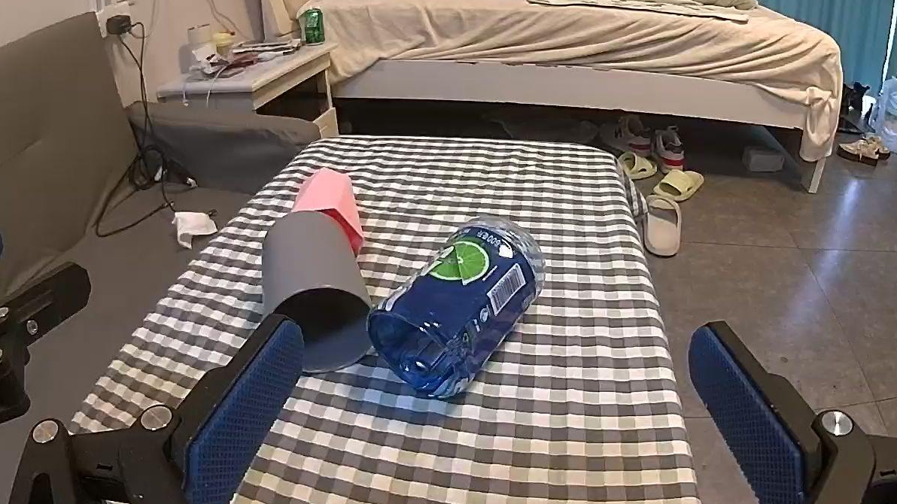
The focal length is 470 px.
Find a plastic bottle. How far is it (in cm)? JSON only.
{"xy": [446, 320], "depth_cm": 23.6}
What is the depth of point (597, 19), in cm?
138.6
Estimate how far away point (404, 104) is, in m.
1.877
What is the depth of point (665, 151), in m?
1.601
